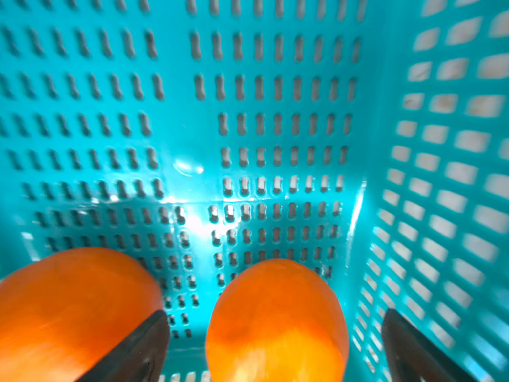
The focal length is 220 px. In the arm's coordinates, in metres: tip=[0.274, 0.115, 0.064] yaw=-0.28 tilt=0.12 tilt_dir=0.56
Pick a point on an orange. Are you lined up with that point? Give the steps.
Orange: pixel (277, 338)
Going straight down, the gripper lands at: (276, 311)
Gap right in the picture ≈ 0.000 m
Gap up in the picture ≈ -0.007 m
Picture right, in the arm's axes = (cos(yaw), sin(yaw)) = (cos(-0.28), sin(-0.28)) = (0.961, -0.276)
Picture up, in the arm's axes = (-sin(yaw), cos(yaw)) = (0.276, 0.961)
Move = gap right * picture right + gap up * picture up = 0.000 * (0.961, -0.276) + (-0.007) * (0.276, 0.961) = (-0.002, -0.007) m
New position = tip + move = (0.274, 0.115) + (-0.002, -0.007) = (0.272, 0.108) m
Length of the move = sqrt((-0.002)^2 + (-0.007)^2) = 0.007 m
Lined up (within 0.02 m)? 0.007 < 0.02, so yes
